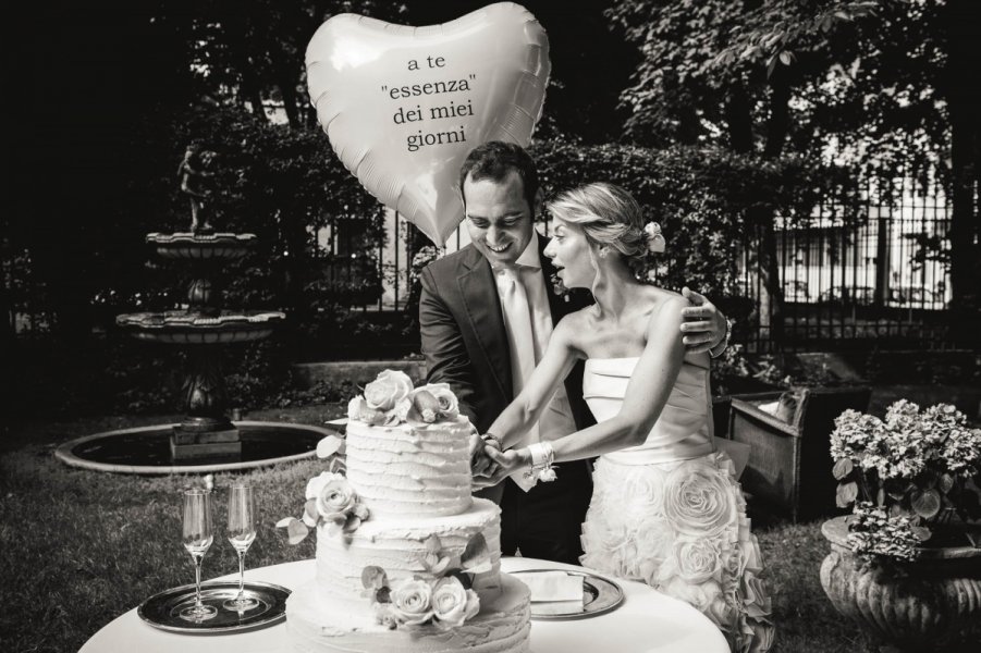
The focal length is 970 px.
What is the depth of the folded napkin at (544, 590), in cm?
273.2
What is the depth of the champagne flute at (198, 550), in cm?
280.3
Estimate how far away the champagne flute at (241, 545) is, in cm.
284.0
